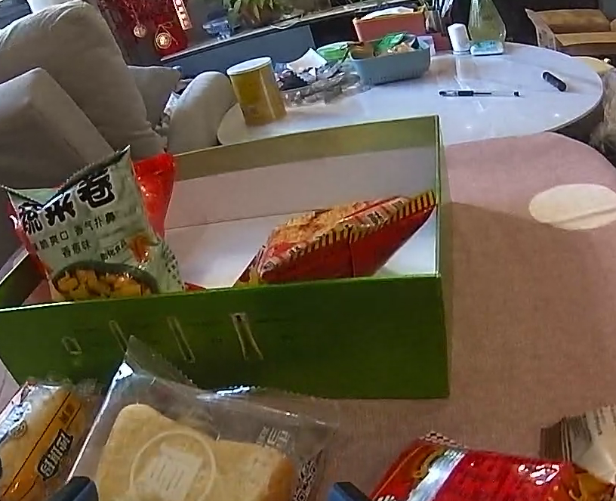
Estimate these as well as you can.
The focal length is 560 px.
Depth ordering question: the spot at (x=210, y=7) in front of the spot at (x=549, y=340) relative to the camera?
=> Nope.
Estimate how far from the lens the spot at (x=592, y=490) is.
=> 16.1 centimeters, roughly.
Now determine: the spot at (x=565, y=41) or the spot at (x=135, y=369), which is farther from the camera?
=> I'd go with the spot at (x=565, y=41).
